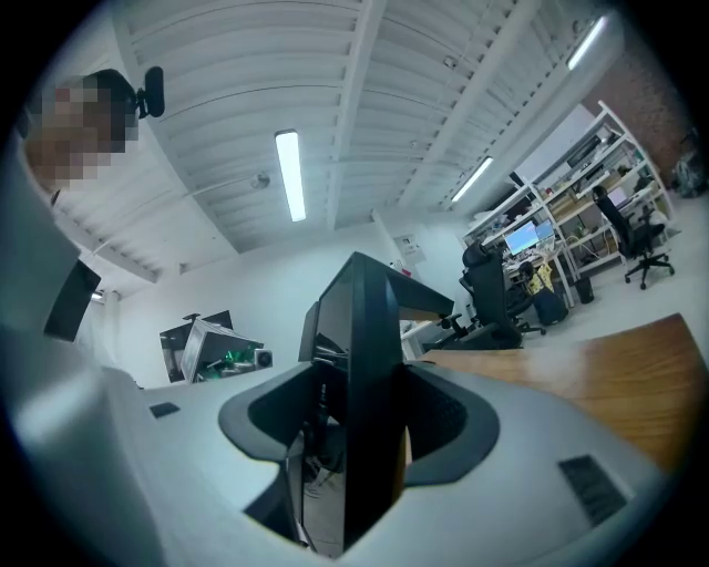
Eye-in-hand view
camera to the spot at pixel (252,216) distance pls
217.5 cm
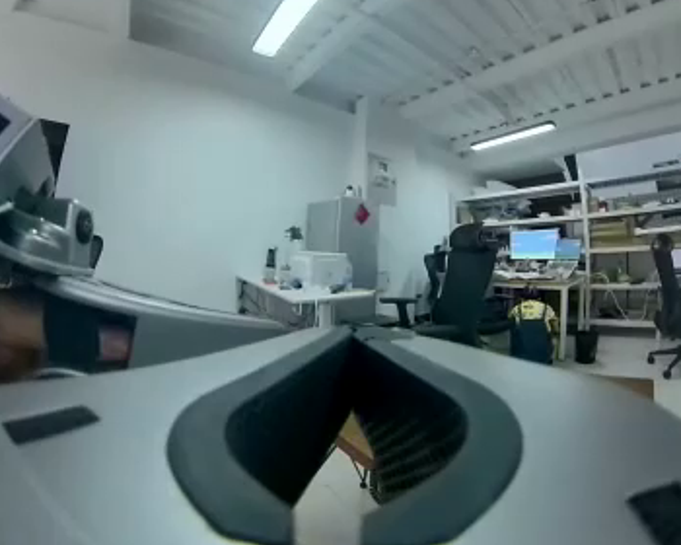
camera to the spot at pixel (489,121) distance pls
348.6 cm
